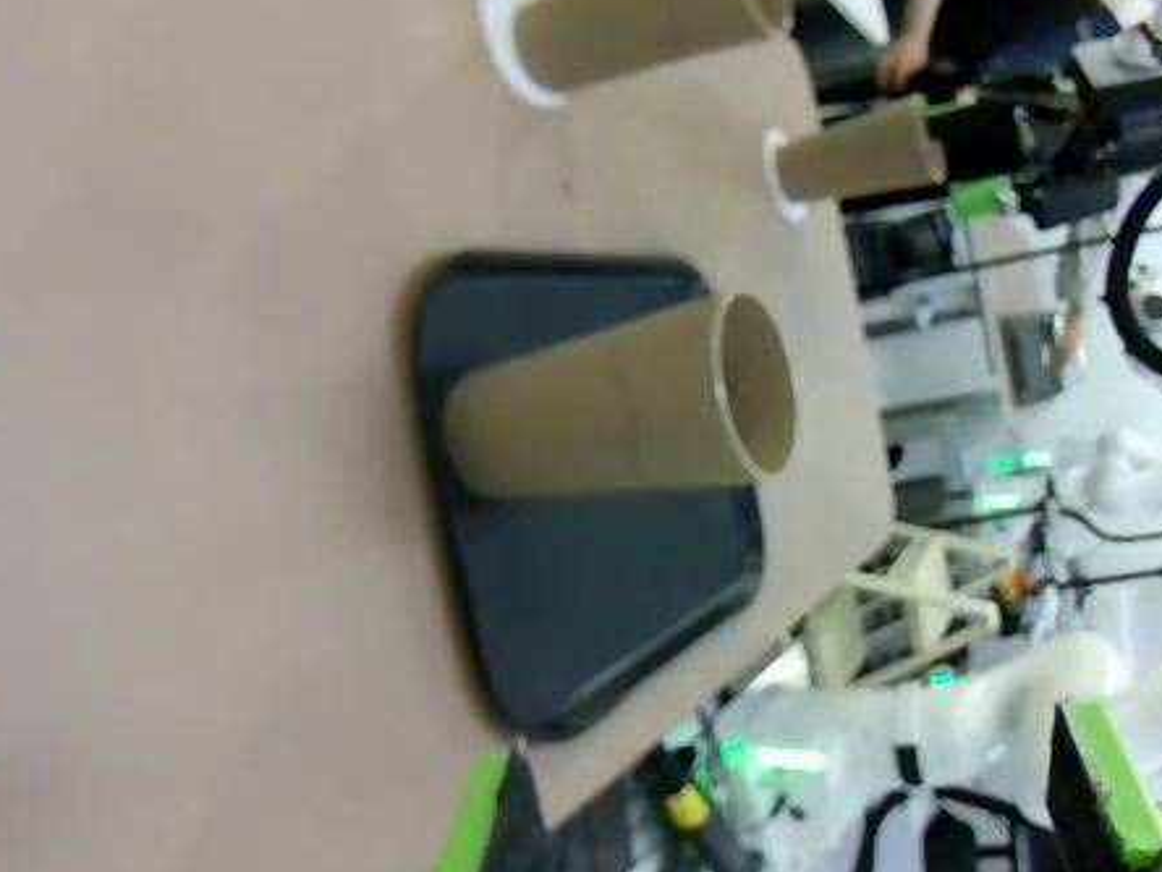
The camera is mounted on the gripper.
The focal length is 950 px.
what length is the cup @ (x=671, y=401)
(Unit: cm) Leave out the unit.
16.9
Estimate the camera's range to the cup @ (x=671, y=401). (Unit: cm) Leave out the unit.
38.9
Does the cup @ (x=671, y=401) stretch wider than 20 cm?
No
